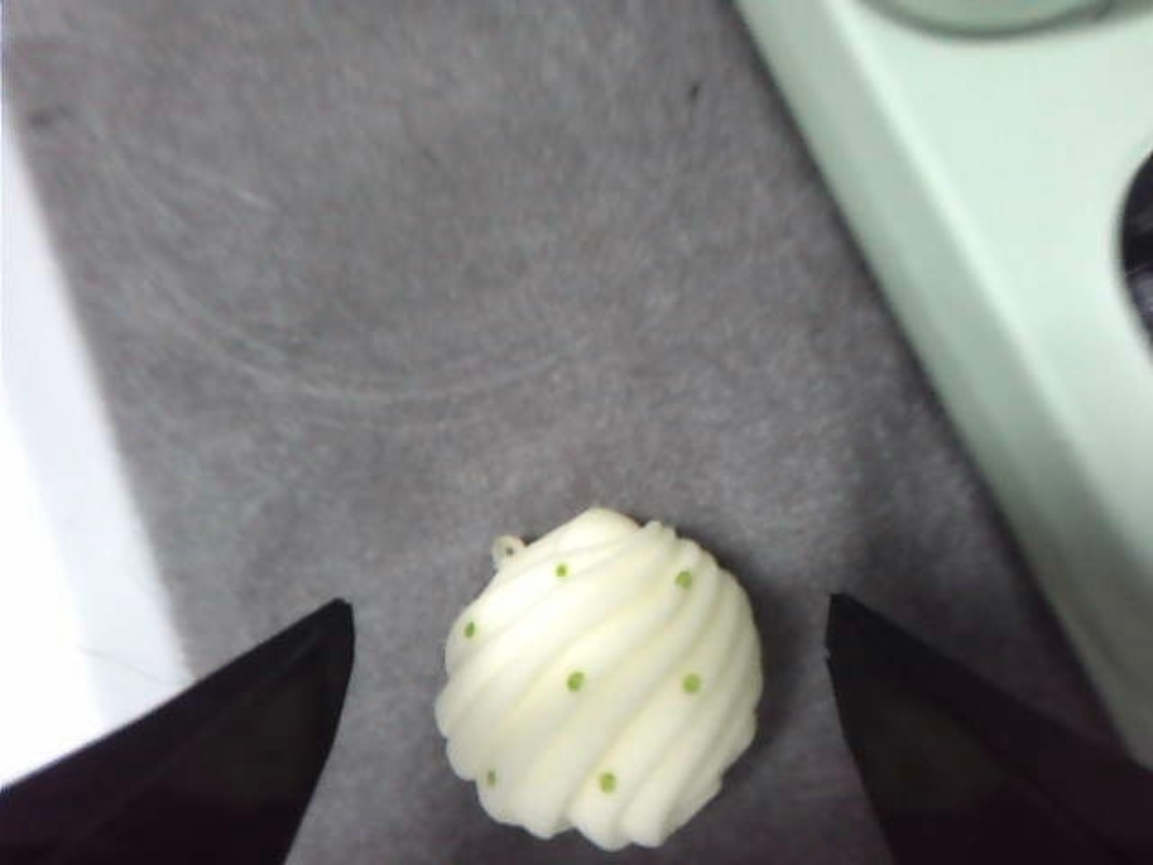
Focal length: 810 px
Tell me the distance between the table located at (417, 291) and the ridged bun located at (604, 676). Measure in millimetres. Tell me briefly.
Estimated: 91 mm.

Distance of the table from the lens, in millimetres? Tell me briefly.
Around 173 mm.

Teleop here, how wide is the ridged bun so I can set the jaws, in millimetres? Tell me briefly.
I'd say 54 mm.

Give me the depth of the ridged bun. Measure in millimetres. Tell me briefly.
I'd say 127 mm.

